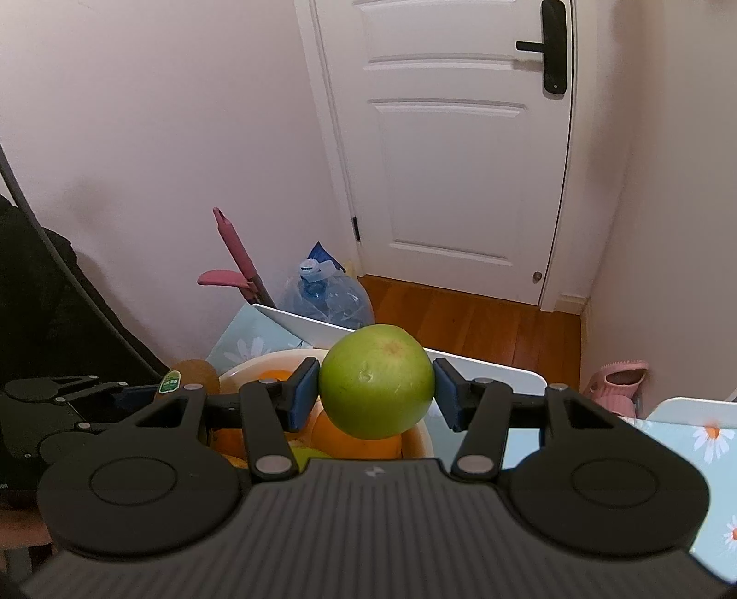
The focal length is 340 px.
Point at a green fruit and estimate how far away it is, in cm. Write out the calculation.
Position in the image: (377, 379)
Endpoints: (321, 397), (431, 367)
Size in pixels = √((431 − 321)² + (397 − 367)²) = 114 px
Real size ≈ 4.4 cm
Distance from the camera = focal length × real size ÷ size in pixels = 340 × 4.4 ÷ 114 = 13.1 cm
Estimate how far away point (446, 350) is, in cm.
122.7
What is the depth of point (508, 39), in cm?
71.4
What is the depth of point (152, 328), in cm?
68.6
